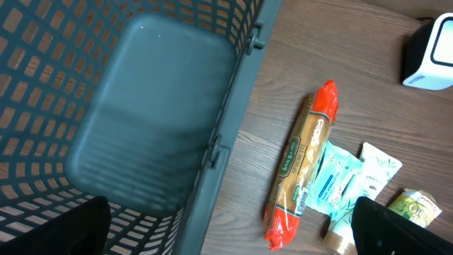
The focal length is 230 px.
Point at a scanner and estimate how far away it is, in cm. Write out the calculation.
Pixel: (428, 52)
Edge pixels: (426, 23), (426, 89)
Span in the image = 89 − 23 = 66 px
Actual span ≈ 13.0 cm
Distance = focal length × actual span ÷ span in the image = 230 × 13.0 ÷ 66 = 45.3 cm
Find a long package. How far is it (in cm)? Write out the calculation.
Pixel: (301, 166)
Edge pixels: (280, 157), (315, 170)
Span in the image = √((315 − 280)² + (170 − 157)²) = 37 px
Actual span ≈ 6.4 cm
Distance = focal length × actual span ÷ span in the image = 230 × 6.4 ÷ 37 = 39.8 cm
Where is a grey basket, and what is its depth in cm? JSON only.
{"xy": [233, 121], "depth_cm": 18.4}
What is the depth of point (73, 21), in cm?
33.2
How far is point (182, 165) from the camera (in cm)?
41.9
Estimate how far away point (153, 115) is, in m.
0.432
